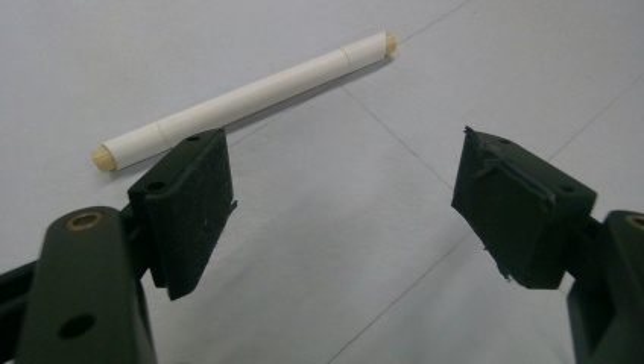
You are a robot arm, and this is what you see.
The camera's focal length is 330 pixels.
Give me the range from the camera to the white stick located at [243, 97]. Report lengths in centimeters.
approximately 14.8 cm
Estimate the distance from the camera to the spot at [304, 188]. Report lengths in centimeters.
approximately 13.7 cm
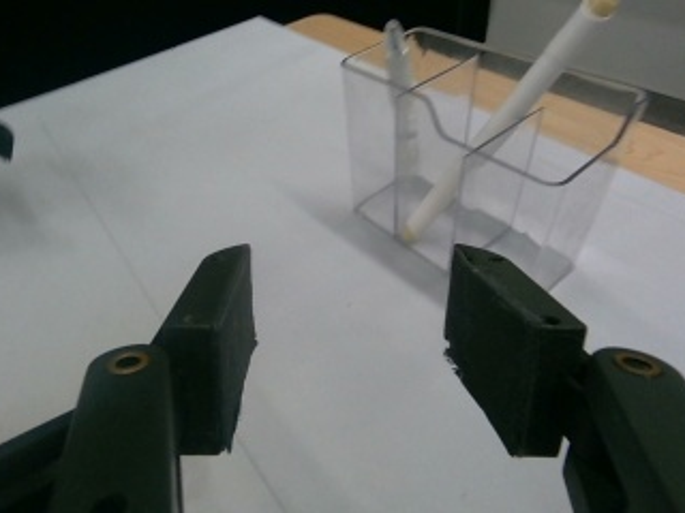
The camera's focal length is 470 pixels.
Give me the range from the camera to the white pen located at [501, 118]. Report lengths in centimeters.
approximately 22.9 cm
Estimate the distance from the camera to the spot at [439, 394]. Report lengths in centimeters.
approximately 21.7 cm
